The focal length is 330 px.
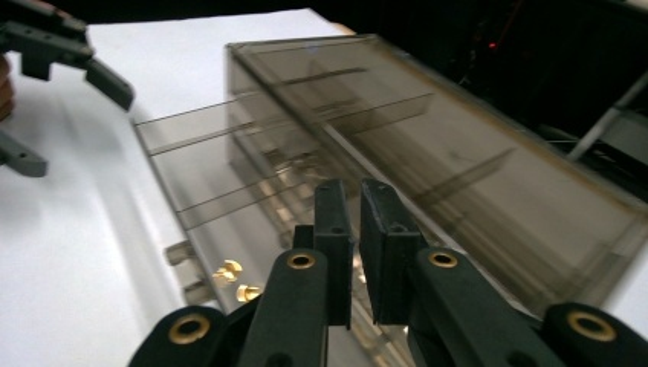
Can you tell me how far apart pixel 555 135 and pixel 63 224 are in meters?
2.055

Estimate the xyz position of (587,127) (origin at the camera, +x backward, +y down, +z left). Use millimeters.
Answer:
(-1569, -264, -1258)

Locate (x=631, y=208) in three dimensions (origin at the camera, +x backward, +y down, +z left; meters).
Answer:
(-0.173, 0.013, -0.162)

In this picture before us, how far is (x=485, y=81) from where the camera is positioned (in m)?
1.822

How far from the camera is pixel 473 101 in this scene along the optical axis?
9.16 inches

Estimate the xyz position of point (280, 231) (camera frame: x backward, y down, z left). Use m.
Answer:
(-0.239, 0.035, 0.031)

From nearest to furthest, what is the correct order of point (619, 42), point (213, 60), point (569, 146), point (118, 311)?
point (118, 311) → point (213, 60) → point (619, 42) → point (569, 146)

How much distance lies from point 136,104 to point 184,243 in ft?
0.722

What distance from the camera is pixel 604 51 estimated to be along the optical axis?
4.577 feet

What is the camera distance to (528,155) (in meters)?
0.210

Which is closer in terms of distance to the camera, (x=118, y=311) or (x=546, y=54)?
(x=118, y=311)

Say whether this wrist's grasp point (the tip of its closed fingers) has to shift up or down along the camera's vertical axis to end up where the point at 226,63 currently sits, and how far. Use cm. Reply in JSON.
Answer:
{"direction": "up", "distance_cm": 8.6}

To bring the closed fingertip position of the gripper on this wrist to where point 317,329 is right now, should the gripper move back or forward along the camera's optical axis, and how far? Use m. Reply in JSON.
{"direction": "back", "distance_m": 0.061}

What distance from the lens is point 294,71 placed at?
0.250 meters

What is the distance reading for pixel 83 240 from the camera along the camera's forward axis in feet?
0.705

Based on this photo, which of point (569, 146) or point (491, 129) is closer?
point (491, 129)

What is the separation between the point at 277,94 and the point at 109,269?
15.0cm

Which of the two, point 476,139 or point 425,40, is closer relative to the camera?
point 476,139

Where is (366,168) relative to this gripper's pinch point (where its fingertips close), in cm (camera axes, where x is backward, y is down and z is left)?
(-3.7, -1.3, -1.0)

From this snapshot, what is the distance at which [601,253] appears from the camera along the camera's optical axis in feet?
0.501

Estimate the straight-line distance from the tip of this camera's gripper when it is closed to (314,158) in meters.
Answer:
0.064

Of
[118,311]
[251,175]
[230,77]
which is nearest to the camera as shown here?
[118,311]

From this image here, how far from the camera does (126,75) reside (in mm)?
357

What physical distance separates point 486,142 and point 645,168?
6.537 ft

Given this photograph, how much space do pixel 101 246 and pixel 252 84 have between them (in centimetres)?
14.3

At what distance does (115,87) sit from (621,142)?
5.883 ft

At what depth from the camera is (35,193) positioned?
234 mm
